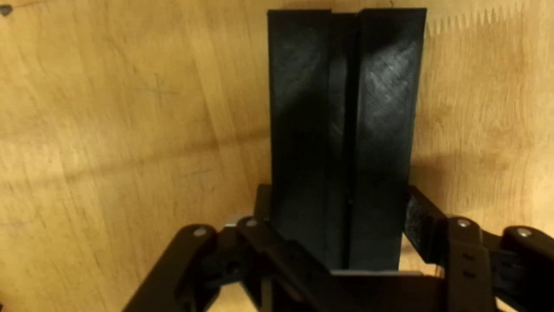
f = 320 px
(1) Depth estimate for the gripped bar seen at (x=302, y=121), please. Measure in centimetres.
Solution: 13.5 centimetres
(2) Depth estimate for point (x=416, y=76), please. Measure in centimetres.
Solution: 13.1 centimetres
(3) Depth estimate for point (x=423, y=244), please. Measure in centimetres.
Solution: 13.7 centimetres
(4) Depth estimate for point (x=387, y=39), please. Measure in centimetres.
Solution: 12.6 centimetres
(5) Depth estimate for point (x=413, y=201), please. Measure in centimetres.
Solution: 14.7 centimetres
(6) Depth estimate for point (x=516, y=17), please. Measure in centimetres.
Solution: 13.9 centimetres
